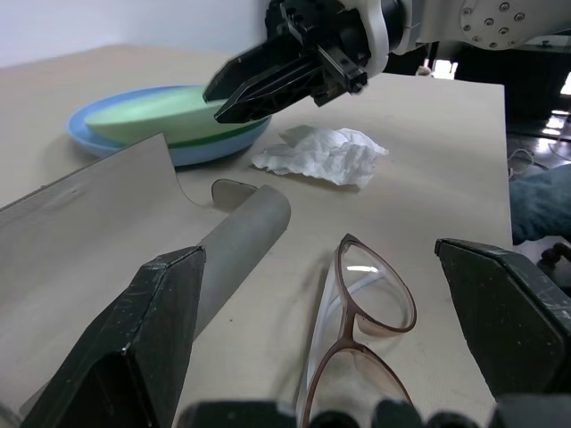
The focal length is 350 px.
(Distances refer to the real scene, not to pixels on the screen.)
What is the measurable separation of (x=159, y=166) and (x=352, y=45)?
0.448 feet

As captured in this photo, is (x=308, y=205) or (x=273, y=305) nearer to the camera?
(x=273, y=305)

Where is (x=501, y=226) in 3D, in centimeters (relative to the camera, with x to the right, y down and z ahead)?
(14.0, 0.6, 22.5)

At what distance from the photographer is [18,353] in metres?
0.15

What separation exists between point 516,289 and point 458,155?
271 mm

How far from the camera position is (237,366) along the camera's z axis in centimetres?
15.0

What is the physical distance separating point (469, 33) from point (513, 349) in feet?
0.73

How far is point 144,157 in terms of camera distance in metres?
0.20

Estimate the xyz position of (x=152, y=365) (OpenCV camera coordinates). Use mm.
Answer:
(-25, 27, 64)

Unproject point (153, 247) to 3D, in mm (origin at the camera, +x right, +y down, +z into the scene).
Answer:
(-77, 18, 205)

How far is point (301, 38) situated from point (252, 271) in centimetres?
13.8

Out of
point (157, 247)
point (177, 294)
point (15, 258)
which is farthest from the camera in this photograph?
point (157, 247)

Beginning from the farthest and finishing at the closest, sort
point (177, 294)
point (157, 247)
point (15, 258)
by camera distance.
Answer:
point (157, 247), point (15, 258), point (177, 294)

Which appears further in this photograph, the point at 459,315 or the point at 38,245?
the point at 38,245

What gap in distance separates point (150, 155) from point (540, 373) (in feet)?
0.67

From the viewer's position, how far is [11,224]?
15.1cm

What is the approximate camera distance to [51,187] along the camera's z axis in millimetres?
161

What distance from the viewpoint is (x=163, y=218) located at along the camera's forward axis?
22.5 cm

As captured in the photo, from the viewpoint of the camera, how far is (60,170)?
28.9 centimetres

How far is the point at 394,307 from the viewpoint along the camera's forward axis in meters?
0.17

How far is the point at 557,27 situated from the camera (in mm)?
210

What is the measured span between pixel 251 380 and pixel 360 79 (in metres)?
0.15

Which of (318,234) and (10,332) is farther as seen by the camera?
(318,234)
